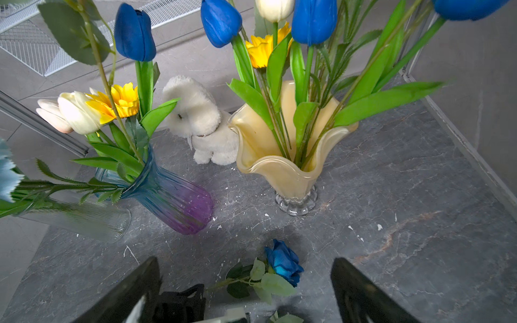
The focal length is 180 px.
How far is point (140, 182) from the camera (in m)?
0.255
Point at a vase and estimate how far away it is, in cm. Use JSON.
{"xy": [101, 221], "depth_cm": 42.5}
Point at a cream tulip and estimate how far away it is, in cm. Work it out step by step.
Pixel: (279, 12)
Edge pixels: (258, 11), (292, 11)
Apparent size = 292 - 258 = 34 px
True size ~ 2.7 cm
Distance = focal length * true size / apparent size = 180 * 2.7 / 34 = 14.3 cm
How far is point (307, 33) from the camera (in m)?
0.140
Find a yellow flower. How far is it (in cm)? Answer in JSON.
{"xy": [124, 95], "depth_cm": 23.0}
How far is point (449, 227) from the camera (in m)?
0.301
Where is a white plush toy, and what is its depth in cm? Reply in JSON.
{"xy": [196, 121], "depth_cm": 34.5}
